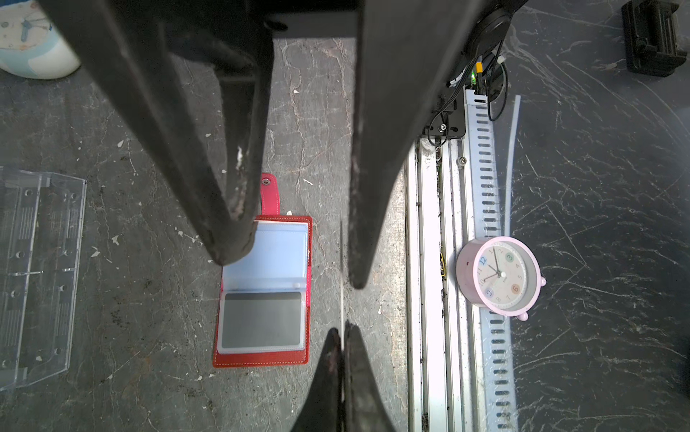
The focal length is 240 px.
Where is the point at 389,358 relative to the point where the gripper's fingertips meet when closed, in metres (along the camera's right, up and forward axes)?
(0.055, -0.121, 0.196)

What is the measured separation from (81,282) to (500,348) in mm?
503

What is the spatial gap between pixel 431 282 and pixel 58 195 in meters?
0.464

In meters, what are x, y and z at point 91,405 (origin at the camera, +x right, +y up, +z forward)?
(-0.271, -0.200, 0.258)

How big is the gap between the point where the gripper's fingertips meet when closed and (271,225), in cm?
21.9

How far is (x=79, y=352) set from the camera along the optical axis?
0.866ft

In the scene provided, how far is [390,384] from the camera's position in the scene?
0.935ft

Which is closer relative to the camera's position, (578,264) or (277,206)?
(277,206)

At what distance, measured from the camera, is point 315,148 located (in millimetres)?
322

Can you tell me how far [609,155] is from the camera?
0.354 m

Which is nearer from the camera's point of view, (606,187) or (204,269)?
(204,269)

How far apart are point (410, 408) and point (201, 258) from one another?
11.74 inches

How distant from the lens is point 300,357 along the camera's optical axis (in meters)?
0.274

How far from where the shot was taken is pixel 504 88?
0.356 m

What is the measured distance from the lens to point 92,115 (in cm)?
30.4

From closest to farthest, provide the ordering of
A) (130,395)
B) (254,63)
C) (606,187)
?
(254,63), (130,395), (606,187)

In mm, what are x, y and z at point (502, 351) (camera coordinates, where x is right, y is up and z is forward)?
(196, -171, 300)

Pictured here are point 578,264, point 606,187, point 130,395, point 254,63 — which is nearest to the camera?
point 254,63

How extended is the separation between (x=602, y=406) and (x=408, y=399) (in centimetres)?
24.4

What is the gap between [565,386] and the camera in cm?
29.9

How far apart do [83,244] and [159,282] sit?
9.7 cm

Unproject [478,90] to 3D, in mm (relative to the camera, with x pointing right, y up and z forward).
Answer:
(198, 157, 356)

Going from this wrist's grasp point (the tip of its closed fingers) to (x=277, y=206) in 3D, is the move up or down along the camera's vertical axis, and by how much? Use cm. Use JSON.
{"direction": "up", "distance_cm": 4.9}

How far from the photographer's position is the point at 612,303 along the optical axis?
0.319 meters

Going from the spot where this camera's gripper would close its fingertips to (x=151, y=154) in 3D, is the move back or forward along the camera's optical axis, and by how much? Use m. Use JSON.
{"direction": "back", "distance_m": 0.038}

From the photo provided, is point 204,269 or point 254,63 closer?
point 254,63

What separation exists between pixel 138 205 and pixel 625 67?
2.391 feet
